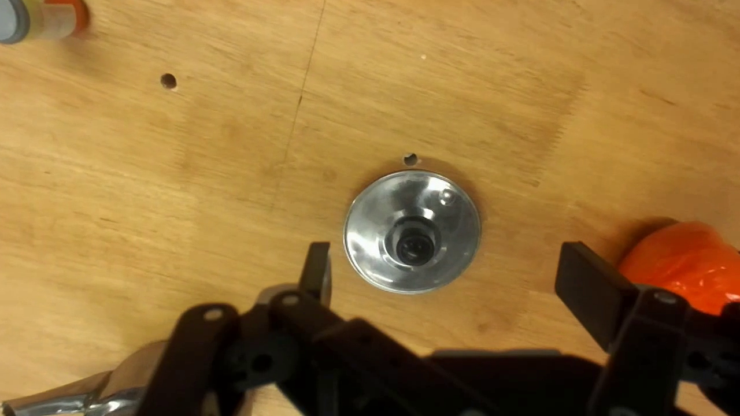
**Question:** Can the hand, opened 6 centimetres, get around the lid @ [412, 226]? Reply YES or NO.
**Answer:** NO

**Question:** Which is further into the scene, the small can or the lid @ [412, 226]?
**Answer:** The lid

